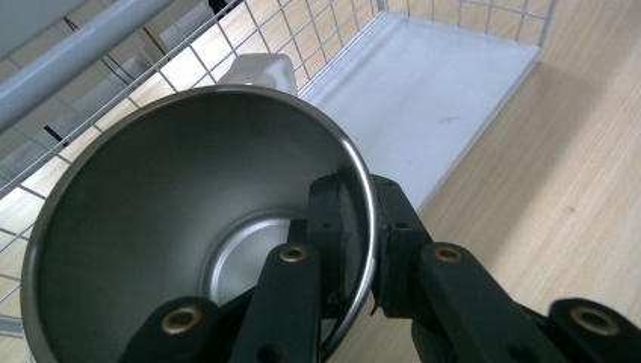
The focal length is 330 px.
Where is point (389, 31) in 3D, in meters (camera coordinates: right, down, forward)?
(0.066, -0.145, 0.315)

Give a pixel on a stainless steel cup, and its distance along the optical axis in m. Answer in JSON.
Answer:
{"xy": [173, 204], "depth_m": 0.157}

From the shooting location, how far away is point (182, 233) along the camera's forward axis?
163mm

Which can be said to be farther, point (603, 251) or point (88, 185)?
point (603, 251)

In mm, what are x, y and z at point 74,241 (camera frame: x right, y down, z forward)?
(-80, 19, 106)

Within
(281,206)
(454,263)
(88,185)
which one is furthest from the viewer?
(281,206)

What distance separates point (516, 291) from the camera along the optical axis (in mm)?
185

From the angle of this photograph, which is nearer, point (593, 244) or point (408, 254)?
point (408, 254)

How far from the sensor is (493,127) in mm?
245

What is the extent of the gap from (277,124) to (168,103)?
0.040 metres

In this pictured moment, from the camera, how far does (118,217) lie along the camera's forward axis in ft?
0.427

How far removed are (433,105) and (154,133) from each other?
0.200m

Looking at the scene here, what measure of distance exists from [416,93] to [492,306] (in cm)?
23.2

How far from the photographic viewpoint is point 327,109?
279mm

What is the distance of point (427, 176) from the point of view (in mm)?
221

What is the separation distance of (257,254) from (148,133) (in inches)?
3.24

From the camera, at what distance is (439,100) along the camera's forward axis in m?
0.253

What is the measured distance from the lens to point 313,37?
0.356m
